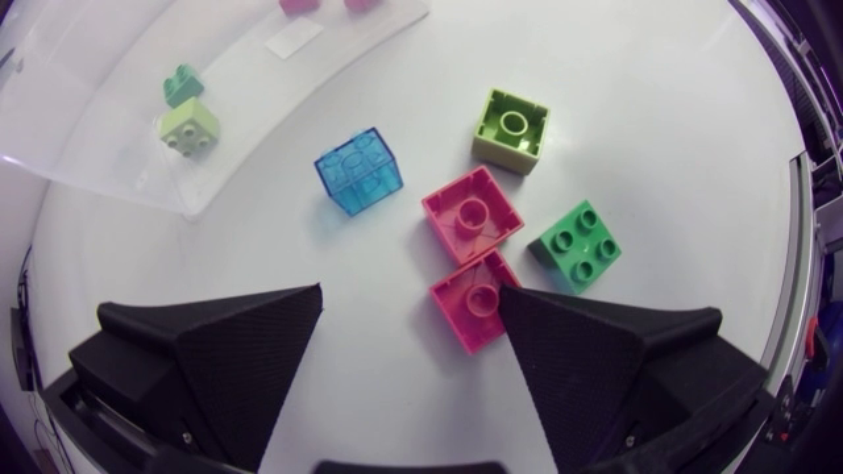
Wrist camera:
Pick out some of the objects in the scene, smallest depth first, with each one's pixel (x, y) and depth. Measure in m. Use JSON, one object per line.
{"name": "green toy block", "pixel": [577, 249], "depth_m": 0.115}
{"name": "red toy block", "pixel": [469, 299], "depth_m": 0.119}
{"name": "translucent blue toy block", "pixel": [357, 174], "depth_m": 0.122}
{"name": "red toy block", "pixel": [470, 215], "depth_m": 0.126}
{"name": "green toy block", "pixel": [509, 133], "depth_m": 0.129}
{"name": "green toy block", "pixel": [190, 128], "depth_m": 0.144}
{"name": "green toy block", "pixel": [185, 84], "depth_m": 0.172}

